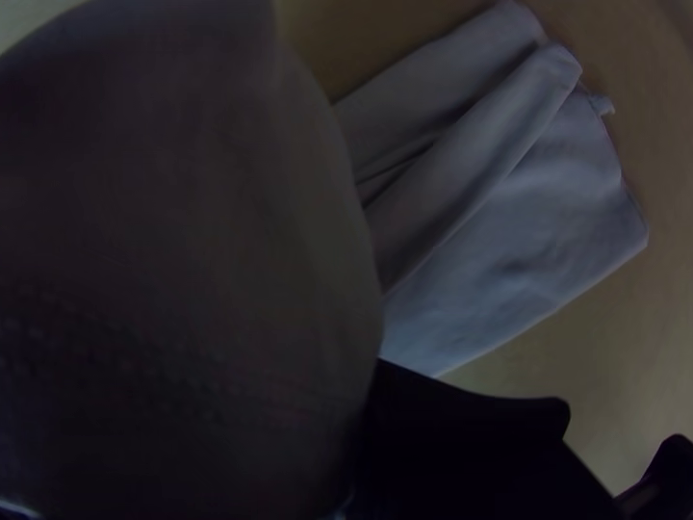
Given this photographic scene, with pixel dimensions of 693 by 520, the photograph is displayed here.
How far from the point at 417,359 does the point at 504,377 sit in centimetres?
7.4

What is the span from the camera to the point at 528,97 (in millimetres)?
187

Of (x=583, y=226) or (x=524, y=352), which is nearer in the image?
(x=583, y=226)

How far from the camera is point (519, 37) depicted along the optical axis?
0.608ft

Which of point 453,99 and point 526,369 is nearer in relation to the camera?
point 453,99

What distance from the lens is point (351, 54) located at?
0.220 m

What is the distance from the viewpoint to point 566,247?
19.8cm

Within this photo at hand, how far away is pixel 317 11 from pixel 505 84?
161 mm

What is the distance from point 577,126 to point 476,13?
11.7cm

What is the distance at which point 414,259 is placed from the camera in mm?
218

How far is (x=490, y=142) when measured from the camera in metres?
0.196

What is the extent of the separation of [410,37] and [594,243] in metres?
0.204

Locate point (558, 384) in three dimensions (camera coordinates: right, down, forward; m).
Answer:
(0.176, 0.100, 0.218)

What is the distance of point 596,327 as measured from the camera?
0.207 m

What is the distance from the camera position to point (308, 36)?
22.4cm

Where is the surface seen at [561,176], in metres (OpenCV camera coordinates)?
(0.151, -0.058, 0.192)

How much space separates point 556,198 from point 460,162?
0.076 meters

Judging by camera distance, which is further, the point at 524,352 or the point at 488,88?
the point at 524,352

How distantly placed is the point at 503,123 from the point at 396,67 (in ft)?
0.283

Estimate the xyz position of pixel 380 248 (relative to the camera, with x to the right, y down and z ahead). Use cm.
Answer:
(2.2, -0.7, 21.8)

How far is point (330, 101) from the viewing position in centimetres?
22.9
